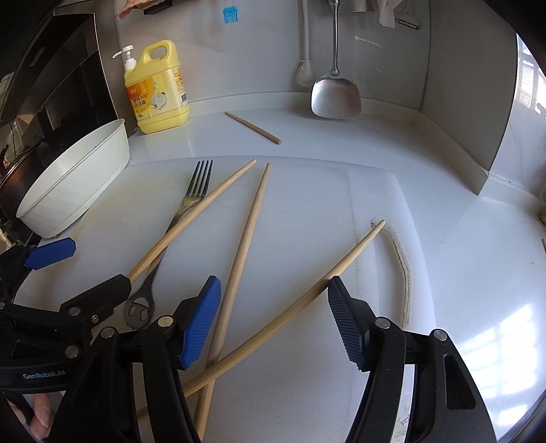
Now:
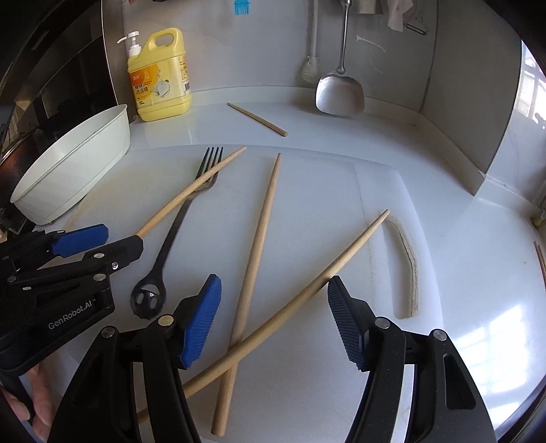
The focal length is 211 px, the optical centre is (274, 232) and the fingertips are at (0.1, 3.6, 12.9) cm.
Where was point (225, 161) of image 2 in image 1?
[214, 174]
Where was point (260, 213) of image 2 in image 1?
[244, 227]
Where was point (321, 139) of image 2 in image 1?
[315, 144]
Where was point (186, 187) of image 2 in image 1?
[178, 201]
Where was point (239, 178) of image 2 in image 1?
[228, 190]
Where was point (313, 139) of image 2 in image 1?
[307, 146]
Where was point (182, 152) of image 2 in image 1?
[177, 165]
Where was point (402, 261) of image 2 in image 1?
[395, 272]
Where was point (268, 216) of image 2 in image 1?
[251, 230]
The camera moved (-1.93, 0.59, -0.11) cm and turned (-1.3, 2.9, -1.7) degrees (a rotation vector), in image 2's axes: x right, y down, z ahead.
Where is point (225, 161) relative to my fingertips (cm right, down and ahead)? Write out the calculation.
Match in image 1: (214, 174)
Lens distortion: small
Corrected for the turn = (214, 174) rotated by (1.3, -2.9, 1.7) degrees = (204, 166)
Disparity in x = 204 − 225 = -21 px
Pixels from centre = 204 − 274 = -70 px
Depth = (focal length × move right − pixels from centre × move ahead) ÷ disparity = (211 × (-1.93) − (-70) × (-0.11)) ÷ (-21) = (-407.23 − 7.7) ÷ (-21) = -414.93 ÷ (-21) = 19.8 cm
Right of the camera ≈ -4.8 cm
Down from the camera ≈ -7.2 cm
From the fingertips = (right, down, depth) − fingertips = (-4.8, -7.2, 19.8) − (0.1, 3.6, 12.9) = (-4.9, -10.8, 6.9) cm
Between the fingers? no
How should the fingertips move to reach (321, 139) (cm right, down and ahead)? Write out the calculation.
Match in image 1: (315, 144)
Lens distortion: too large to triangulate
Depth by eye ≈ 27.8 cm
Right of the camera ≈ 6.9 cm
Down from the camera ≈ -13.6 cm
From the fingertips = (right, down, depth) − fingertips = (6.9, -13.6, 27.8) − (0.1, 3.6, 12.9) = (6.8, -17.2, 14.9) cm
Between the fingers? no
